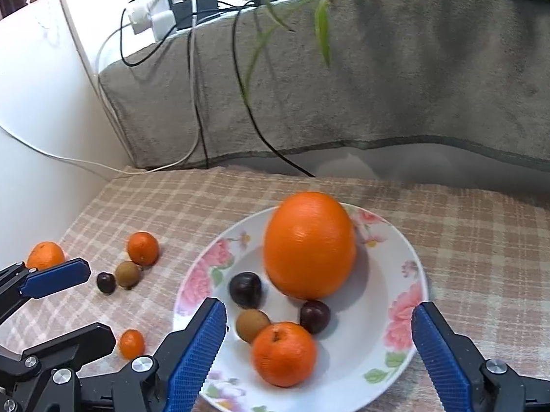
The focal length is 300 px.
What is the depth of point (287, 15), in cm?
23.2
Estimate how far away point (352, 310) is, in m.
0.21
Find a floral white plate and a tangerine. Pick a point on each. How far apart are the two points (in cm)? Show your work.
Floral white plate: at (364, 350), depth ≈ 17.4 cm
Tangerine: at (310, 233), depth ≈ 18.6 cm
Gap across the image ≈ 8.0 cm
Depth gap = 18.6 − 17.4 = 1.2 cm
Distance = √(gap across the image² + depth gap²) = √(8.0² + 1.2²) = 8.1 cm
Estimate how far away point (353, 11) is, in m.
0.21
